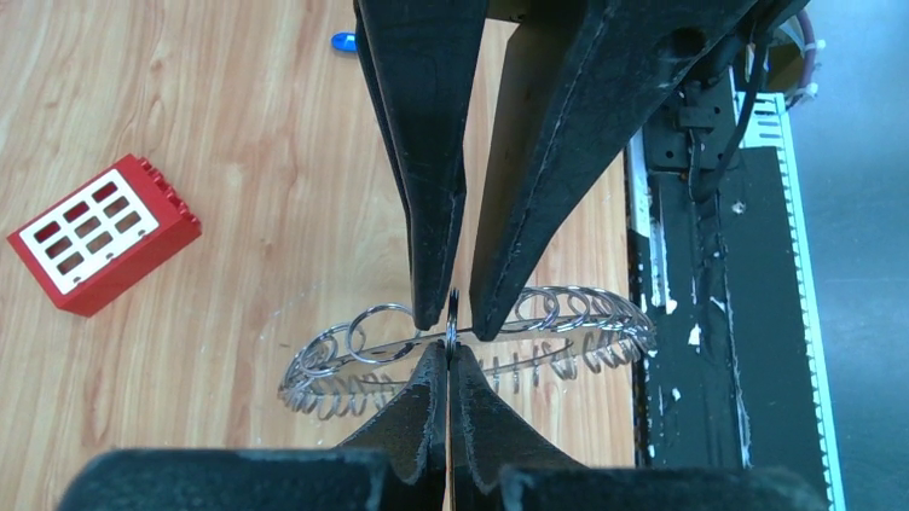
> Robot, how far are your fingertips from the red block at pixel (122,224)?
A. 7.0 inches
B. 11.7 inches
B
